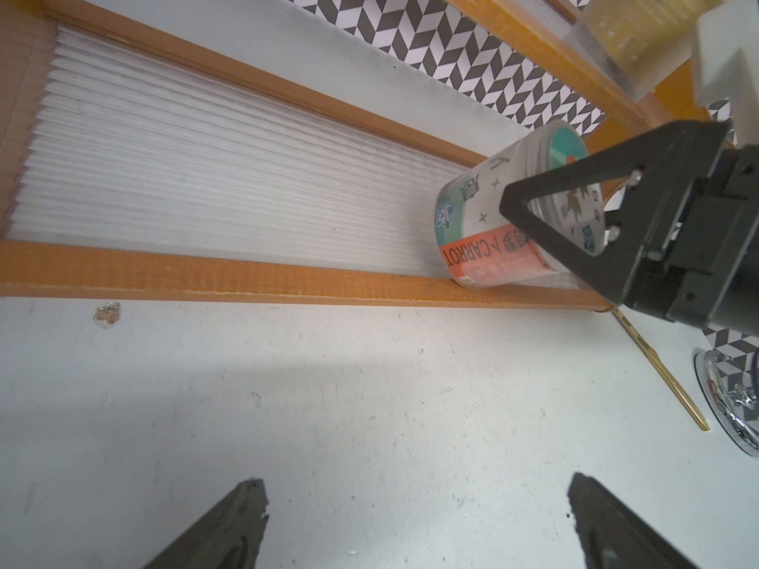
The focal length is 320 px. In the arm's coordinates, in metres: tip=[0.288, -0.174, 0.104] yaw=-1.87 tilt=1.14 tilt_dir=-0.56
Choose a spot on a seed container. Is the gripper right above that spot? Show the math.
Seed container: at (485, 217)
Going straight down, the gripper lands at: (309, 502)
Gap right in the image ≈ 0.067 m
Gap up in the image ≈ 0.143 m
Image right, in the arm's axes = (cos(yaw), sin(yaw)) = (cos(-1.87), sin(-1.87)) = (-0.295, -0.956)
Image up, in the arm's axes = (-sin(yaw), cos(yaw)) = (0.956, -0.295)
Move = gap right × image right + gap up × image up = 0.067 × (-0.295, -0.956) + 0.143 × (0.956, -0.295) = (0.117, -0.106) m
Target = tip + move = (0.288, -0.174) + (0.117, -0.106) = (0.405, -0.280) m
Distance to move = √(0.117² + (-0.106)²) = 0.158 m
Lined up (within 0.02 m)? 0.158 ≥ 0.02, so no
